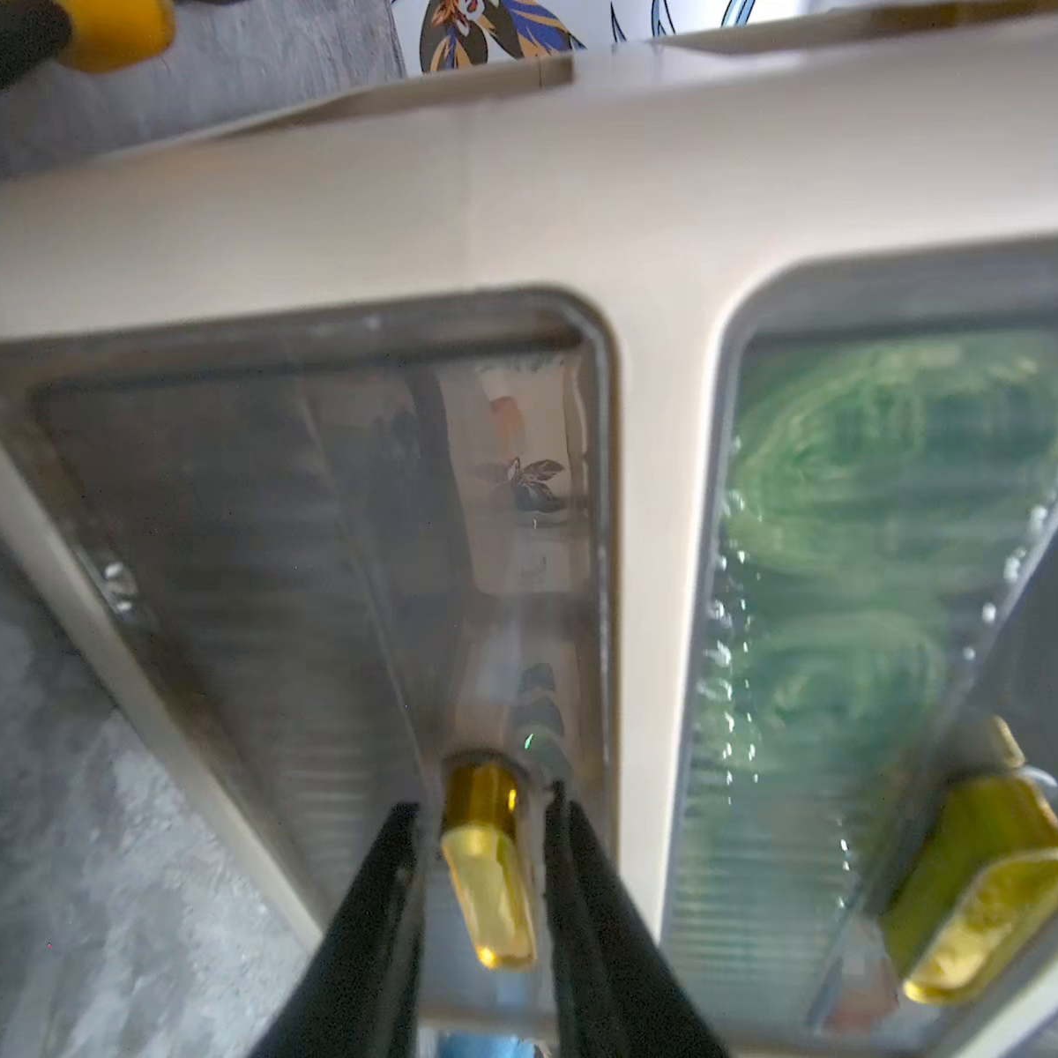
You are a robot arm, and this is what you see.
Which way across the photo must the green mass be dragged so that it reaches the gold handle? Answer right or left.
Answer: Left.
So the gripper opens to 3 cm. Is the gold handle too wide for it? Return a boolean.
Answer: False
